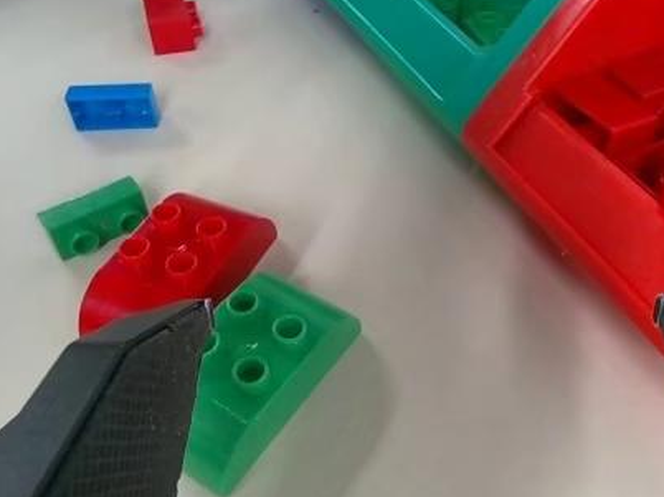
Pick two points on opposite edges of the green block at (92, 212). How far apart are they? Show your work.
Physical size ≈ 1.7 cm
Edges: (86, 195), (105, 242)
Size in the image = sqrt((105 - 86)^2 + (242 - 195)^2) = 51 px
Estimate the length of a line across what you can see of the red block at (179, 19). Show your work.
Physical size ≈ 2.4 cm
Edges: (147, 25), (199, 16)
Size in the image = sqrt((199 - 147)^2 + (25 - 16)^2) = 53 px
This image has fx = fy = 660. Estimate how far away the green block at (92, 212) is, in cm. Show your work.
Distance = focal length * physical size / size in the image = 660 * 1.7 / 51 = 22.0 cm
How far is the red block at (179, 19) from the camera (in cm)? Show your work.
Distance = focal length * physical size / size in the image = 660 * 2.4 / 53 = 29.9 cm
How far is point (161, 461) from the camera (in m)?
0.081
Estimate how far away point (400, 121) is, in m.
0.278
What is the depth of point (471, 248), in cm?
22.9
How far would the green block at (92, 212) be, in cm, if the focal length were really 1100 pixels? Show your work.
Distance = focal length * physical size / size in the image = 1100 * 1.7 / 51 = 36.7 cm
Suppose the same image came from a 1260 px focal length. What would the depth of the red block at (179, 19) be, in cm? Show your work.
Distance = focal length * physical size / size in the image = 1260 * 2.4 / 53 = 57.1 cm
